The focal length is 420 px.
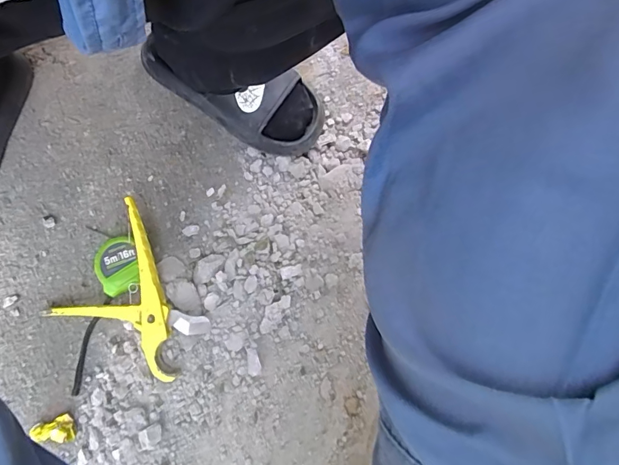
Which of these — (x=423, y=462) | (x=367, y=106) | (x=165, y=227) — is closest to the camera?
(x=423, y=462)

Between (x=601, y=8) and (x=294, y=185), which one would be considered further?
(x=294, y=185)

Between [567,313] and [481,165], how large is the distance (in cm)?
4.4

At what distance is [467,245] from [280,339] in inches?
14.94

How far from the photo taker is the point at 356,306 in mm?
507

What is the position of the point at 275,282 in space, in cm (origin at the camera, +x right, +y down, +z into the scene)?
(-4.1, 5.6, 48.1)

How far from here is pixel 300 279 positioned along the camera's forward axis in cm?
48.6

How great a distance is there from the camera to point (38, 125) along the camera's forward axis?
20.37 inches

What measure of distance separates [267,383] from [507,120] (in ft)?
1.363

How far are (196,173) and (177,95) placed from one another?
0.382ft

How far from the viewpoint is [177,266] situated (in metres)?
0.482

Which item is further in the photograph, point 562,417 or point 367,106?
point 367,106

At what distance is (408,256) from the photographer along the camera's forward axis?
150 mm

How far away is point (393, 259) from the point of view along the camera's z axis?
0.514ft

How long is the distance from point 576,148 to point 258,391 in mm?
427

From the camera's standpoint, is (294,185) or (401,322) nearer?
(401,322)

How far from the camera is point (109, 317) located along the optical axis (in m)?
0.448

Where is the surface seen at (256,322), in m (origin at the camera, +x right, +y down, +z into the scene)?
(-0.063, 0.099, 0.476)

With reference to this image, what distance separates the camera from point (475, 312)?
0.430 feet

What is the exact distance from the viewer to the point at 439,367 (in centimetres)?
13.7

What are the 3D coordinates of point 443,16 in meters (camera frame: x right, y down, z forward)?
(0.039, -0.066, 0.134)

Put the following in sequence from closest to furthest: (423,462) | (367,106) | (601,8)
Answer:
1. (601,8)
2. (423,462)
3. (367,106)
